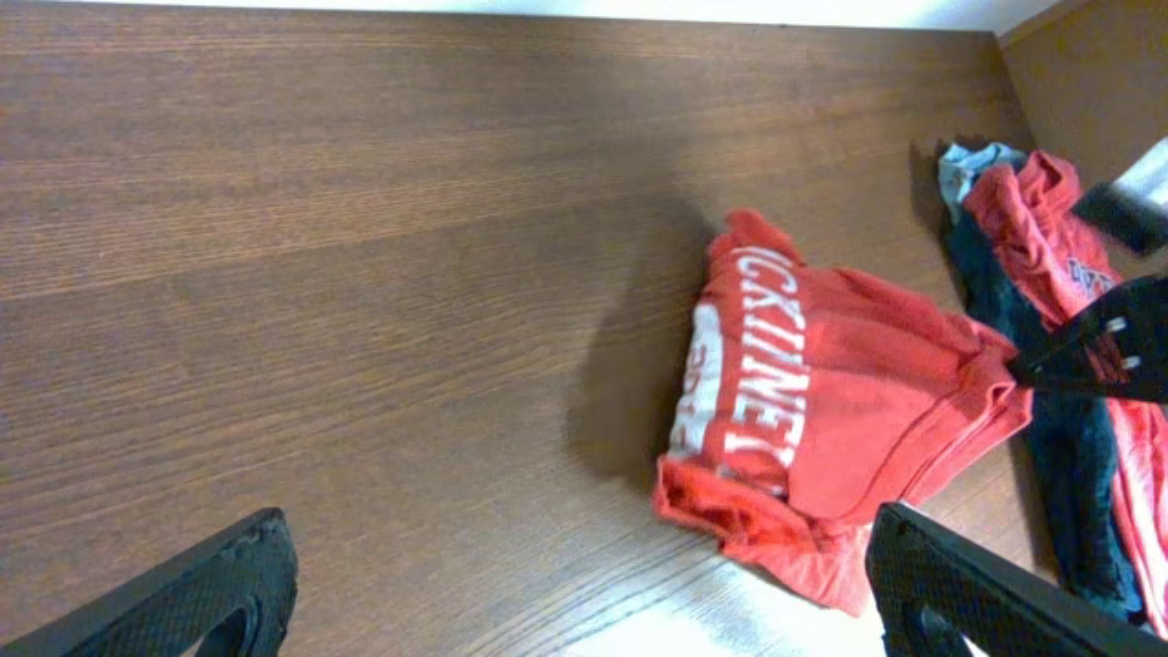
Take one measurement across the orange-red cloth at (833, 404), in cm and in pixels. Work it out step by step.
True span ≈ 21.4 cm
Edges: (755, 563), (893, 285)
Apparent span = √((893 - 755)² + (563 - 285)²) = 310 px
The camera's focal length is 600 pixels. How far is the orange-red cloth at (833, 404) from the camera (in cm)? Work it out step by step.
Distance = focal length · true span / apparent span = 600 · 21.4 / 310 = 41.4 cm
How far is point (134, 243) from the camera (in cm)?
28.8
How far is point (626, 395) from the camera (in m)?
0.41
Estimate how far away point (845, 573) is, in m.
0.43
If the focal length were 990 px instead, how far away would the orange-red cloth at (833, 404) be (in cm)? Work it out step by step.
Distance = focal length · true span / apparent span = 990 · 21.4 / 310 = 68.3 cm
